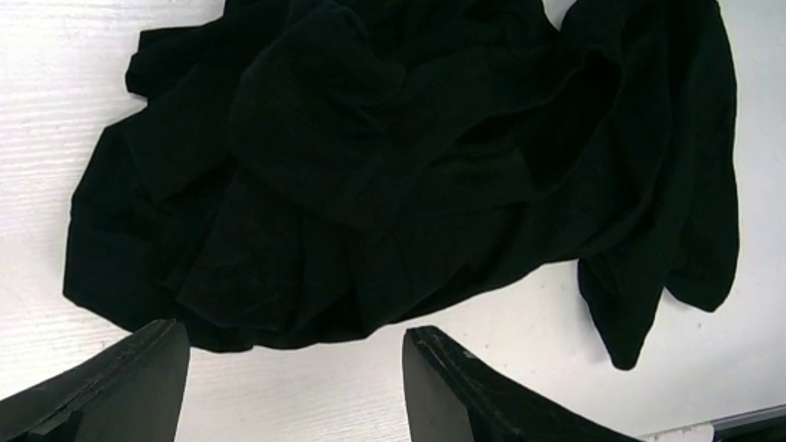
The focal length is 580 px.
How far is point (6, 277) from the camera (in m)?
0.33
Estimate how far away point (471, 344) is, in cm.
41.5
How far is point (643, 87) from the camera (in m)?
0.35
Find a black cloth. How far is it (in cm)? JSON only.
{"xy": [341, 165], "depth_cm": 23.1}
